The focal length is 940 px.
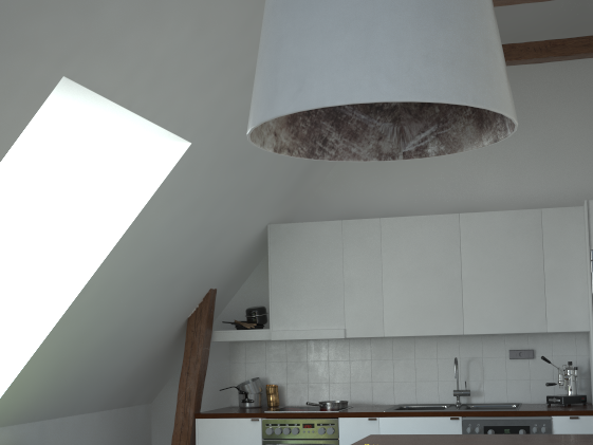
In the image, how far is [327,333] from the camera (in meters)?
7.12

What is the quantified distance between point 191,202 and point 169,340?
5.70ft

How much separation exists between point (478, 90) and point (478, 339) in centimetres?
534

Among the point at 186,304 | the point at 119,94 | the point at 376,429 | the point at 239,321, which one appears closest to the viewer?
the point at 119,94

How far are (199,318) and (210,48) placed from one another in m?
2.90

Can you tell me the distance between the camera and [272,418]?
6894 millimetres

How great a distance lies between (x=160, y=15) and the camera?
4.36 meters

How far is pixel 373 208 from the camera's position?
763 cm

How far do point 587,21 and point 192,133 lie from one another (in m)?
3.63

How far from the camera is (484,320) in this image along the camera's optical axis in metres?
6.83

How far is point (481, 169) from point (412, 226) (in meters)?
0.83

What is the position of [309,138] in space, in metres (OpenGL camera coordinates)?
(0.04, 0.24, -2.72)

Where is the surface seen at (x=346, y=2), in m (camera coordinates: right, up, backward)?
(0.12, 0.51, -2.18)

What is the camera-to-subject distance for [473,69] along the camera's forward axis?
219 centimetres

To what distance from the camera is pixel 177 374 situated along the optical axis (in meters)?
7.93

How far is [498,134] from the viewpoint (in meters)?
2.53

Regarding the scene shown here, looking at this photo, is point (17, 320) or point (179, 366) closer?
point (17, 320)

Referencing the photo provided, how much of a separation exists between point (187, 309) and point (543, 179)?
2943mm

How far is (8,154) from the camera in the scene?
566 cm

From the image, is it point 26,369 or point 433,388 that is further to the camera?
point 433,388

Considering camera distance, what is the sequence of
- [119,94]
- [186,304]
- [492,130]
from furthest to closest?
[186,304] → [119,94] → [492,130]

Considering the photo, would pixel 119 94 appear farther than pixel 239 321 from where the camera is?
No

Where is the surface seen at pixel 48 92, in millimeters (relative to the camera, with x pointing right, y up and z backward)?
(-1056, 551, -4059)
